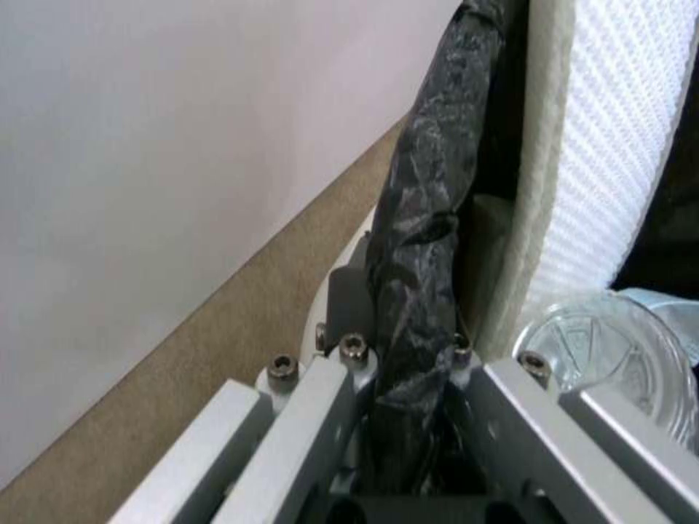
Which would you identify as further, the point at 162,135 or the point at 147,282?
the point at 147,282

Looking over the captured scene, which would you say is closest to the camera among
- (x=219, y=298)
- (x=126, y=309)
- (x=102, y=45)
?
(x=102, y=45)

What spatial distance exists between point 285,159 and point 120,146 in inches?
8.25

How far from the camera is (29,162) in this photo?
0.229m

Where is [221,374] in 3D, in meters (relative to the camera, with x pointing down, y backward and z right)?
(0.105, -0.431, -0.152)

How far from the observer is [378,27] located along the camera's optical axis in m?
0.496

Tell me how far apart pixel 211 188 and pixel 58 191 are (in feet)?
0.453

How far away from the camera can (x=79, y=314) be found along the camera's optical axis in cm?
30.9

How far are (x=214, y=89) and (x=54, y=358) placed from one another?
226 millimetres

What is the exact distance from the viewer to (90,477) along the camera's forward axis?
1.146ft

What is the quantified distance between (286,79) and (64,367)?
300 mm

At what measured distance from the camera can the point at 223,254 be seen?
441 millimetres

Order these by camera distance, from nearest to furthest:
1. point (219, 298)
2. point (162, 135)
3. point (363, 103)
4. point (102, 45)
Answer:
point (102, 45), point (162, 135), point (219, 298), point (363, 103)

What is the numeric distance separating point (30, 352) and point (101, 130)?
154 millimetres

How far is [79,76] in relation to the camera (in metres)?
0.231

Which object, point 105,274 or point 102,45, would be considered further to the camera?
point 105,274

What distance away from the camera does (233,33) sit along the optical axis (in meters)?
0.309

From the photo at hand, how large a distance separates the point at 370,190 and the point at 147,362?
39.5cm

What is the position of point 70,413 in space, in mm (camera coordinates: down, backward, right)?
(115, -350, -274)

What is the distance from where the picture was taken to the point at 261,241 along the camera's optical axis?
499mm

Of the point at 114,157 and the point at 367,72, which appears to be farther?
the point at 367,72

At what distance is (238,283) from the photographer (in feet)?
1.568

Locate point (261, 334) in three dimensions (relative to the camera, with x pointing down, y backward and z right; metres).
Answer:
(0.074, -0.467, -0.112)
